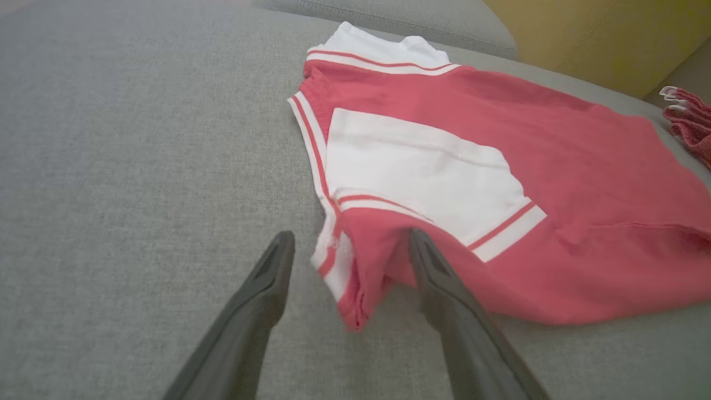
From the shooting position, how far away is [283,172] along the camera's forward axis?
0.581 ft

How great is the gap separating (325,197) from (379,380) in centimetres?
9.8

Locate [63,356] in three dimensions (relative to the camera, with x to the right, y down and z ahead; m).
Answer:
(-0.118, 0.063, 0.104)

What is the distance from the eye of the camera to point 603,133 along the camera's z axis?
0.312m

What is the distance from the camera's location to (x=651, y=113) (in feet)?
1.441

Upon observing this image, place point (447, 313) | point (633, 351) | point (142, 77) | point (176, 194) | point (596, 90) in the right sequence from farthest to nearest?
point (596, 90) > point (142, 77) > point (633, 351) > point (176, 194) > point (447, 313)

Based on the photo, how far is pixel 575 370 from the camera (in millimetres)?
157

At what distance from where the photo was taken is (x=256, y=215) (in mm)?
157

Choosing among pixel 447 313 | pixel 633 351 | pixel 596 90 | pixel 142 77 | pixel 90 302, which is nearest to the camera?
pixel 447 313

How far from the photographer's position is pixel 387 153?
0.200 meters

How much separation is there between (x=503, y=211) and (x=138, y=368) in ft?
0.703

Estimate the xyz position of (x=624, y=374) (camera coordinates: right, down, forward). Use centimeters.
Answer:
(16.5, 10.6, 16.4)

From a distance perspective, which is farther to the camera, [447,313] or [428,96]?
[428,96]

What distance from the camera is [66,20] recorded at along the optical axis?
237 millimetres

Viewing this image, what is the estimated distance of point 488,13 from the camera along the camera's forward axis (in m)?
0.667

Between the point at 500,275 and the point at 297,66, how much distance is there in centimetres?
22.7

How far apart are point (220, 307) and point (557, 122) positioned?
0.342m

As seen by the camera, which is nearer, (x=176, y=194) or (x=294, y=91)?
(x=176, y=194)

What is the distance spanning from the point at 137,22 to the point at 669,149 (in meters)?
0.607

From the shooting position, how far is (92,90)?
0.608 ft

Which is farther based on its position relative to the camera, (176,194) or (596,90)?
(596,90)

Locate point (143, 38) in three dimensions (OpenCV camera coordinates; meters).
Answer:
(-0.178, -0.136, 0.237)

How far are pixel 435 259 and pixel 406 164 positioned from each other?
11.7 centimetres
